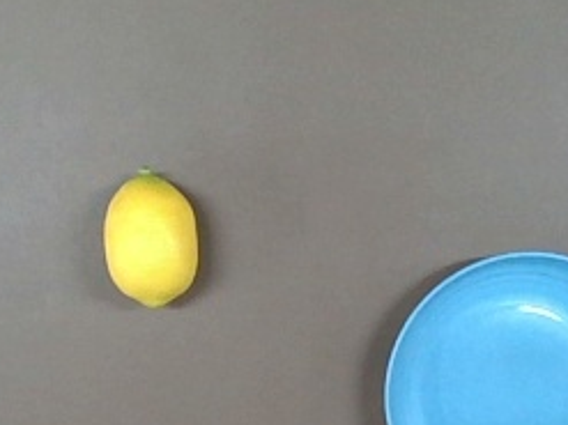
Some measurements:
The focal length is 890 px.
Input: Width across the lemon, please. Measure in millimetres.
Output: Somewhere near 60 mm.
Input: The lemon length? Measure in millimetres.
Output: Around 91 mm long.
